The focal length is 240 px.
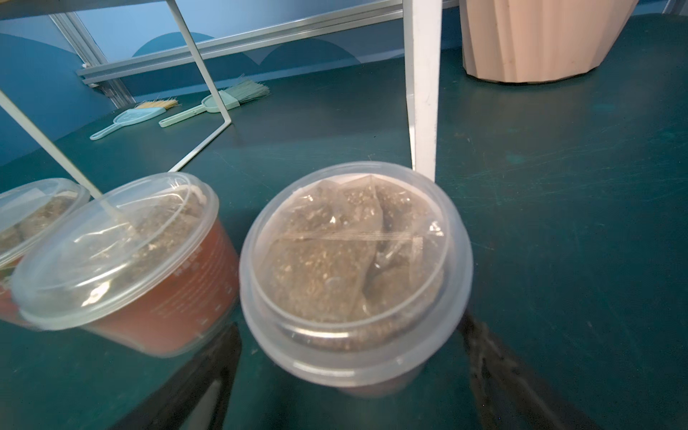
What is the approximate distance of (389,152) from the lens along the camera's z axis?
237 millimetres

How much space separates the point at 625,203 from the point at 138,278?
0.265m

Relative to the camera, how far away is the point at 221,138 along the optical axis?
0.336 metres

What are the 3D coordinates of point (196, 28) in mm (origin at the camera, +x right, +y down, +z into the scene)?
(-337, -373, 548)

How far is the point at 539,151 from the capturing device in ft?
0.657

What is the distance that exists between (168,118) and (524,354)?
552mm

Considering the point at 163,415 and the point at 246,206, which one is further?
the point at 246,206

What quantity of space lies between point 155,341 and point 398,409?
11.6 cm

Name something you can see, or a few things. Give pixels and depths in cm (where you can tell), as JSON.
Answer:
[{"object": "seed container", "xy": [350, 268]}, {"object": "counter", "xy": [559, 222], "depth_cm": 14.7}]

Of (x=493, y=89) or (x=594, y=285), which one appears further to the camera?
(x=493, y=89)

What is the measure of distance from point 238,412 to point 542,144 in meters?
0.273

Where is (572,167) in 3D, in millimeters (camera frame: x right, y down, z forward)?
(171, -25, 180)

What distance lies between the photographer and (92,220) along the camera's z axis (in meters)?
0.120

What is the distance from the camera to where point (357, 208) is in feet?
0.322

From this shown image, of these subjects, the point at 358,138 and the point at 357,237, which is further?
the point at 358,138

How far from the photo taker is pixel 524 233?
0.477ft

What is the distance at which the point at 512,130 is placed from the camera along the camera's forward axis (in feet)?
0.755

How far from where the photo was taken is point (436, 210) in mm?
89
